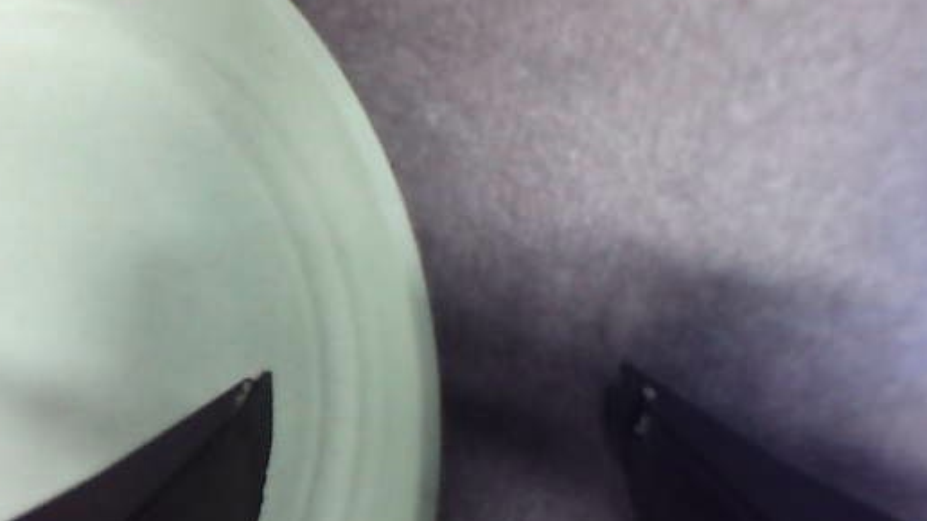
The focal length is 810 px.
The plate at (72, 196) relative to the end effector axis, up/down, as seen from the wrist camera?

Offset is 0.020 m up.

Find the distance between the plate at (72, 196) and the camera.

I'd say 0.168 m.

Test item: indicate whether the plate at (72, 196) is located left or right of the gripper.

Hmm, left.

